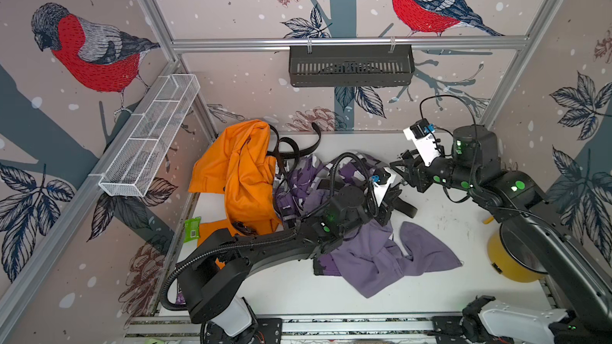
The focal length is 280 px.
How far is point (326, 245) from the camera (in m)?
0.598
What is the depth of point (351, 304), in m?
0.805
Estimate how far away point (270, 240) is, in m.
0.515
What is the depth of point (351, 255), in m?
0.842
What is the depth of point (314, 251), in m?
0.575
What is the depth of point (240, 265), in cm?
43.9
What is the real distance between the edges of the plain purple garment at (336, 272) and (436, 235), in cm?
34.9
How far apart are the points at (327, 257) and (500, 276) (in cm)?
52.0
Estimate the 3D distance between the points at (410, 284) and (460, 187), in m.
0.430
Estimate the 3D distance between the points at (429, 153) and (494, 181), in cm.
13.6
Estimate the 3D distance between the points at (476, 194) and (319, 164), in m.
0.624
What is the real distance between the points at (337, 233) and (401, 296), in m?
0.351
